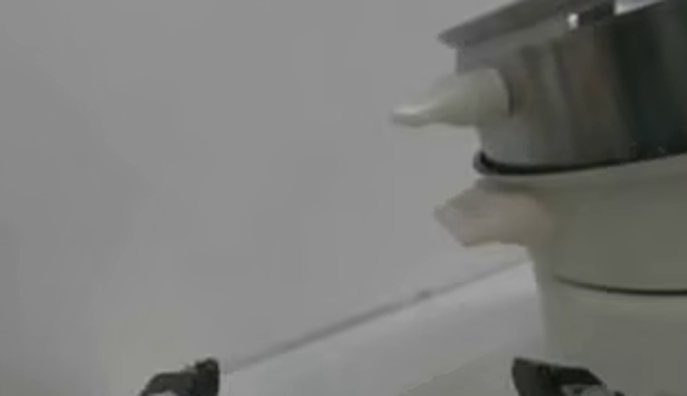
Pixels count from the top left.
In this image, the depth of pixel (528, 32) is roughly 299 mm.
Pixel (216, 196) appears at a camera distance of 663 mm.
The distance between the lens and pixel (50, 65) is 630 mm.
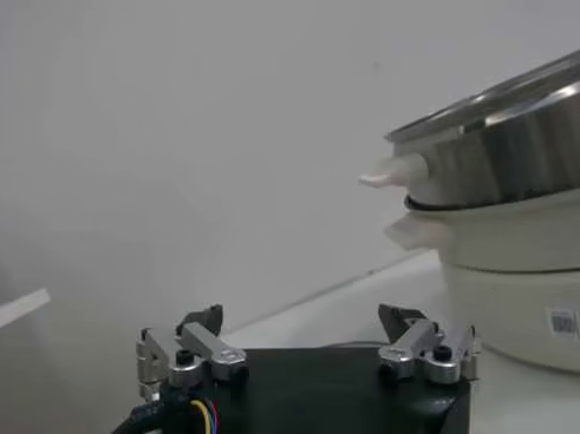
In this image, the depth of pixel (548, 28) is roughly 654 mm.
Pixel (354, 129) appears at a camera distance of 656 mm.
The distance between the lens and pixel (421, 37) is 641 mm.
